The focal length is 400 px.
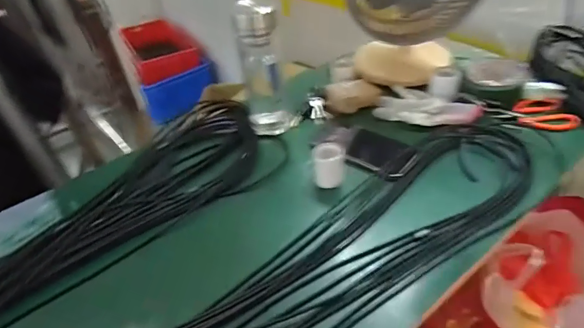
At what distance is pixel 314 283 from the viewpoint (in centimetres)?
44.2

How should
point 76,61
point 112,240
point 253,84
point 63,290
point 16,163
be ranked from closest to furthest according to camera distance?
point 63,290 → point 112,240 → point 253,84 → point 16,163 → point 76,61

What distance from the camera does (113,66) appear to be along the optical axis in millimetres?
1099

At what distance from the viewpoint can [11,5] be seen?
3.543 ft

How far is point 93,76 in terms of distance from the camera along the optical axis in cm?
107.8

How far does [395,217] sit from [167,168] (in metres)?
0.350

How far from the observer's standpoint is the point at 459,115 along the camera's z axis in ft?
2.002

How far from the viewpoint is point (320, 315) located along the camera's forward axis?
414 mm

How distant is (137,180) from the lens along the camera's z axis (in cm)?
59.7

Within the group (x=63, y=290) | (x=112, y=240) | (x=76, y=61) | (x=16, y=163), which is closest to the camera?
(x=63, y=290)

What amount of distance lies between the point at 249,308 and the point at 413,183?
278mm

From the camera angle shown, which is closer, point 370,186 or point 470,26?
point 370,186

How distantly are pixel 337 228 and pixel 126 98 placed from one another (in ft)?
3.032

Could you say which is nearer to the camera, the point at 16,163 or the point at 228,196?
the point at 228,196

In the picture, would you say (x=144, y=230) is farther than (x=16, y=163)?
No

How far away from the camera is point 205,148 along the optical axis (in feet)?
2.144

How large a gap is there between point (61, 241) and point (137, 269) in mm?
105

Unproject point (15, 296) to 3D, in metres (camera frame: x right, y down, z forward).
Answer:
(-0.318, 0.153, 0.466)

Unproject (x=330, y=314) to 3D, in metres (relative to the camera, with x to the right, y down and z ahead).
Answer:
(0.041, 0.159, 0.414)

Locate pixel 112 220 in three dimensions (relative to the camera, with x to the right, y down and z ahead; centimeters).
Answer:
(-24.2, 7.7, 54.4)

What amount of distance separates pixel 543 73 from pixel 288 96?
46.2cm

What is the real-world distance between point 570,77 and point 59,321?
0.850 m

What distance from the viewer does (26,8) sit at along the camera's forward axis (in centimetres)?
109.2
